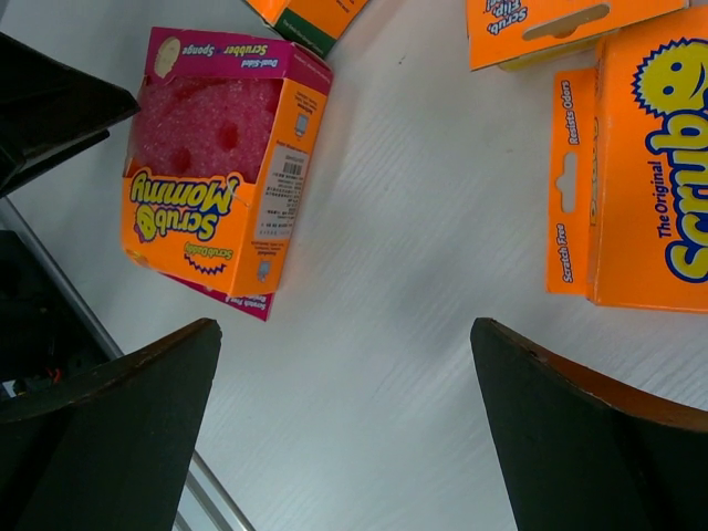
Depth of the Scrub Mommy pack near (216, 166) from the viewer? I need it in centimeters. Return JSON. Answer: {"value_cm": 22.7}
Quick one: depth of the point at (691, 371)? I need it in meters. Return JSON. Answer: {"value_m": 0.174}
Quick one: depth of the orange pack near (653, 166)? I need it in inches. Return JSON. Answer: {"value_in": 5.7}
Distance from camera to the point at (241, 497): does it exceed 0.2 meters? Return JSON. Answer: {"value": true}
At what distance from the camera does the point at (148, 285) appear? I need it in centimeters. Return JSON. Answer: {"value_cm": 30.6}
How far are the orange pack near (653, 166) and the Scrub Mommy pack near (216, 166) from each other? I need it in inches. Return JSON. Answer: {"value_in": 7.6}
